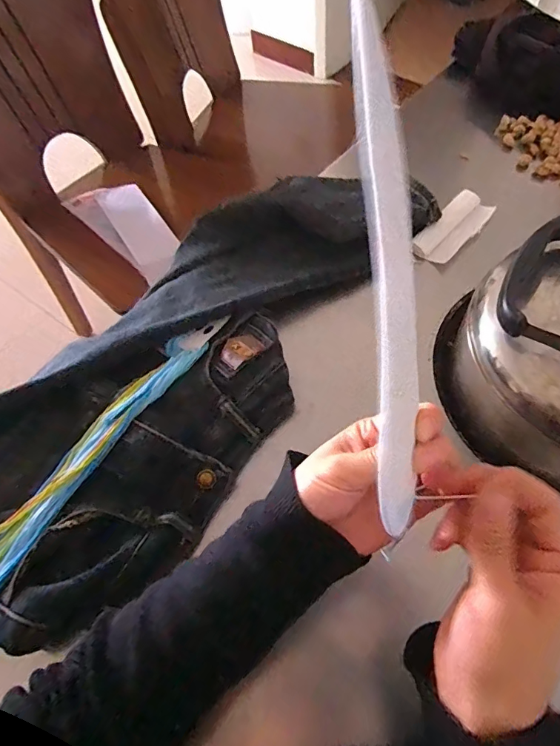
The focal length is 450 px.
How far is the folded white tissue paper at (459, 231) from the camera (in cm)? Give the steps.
Edges: (417, 257), (478, 196)
Physical span ≈ 11.4 cm
Span in the image = √((478 − 417)² + (257 − 196)²) = 86 px
Distance from the camera = focal length × physical span / span in the image = 450 × 11.4 / 86 = 59.7 cm
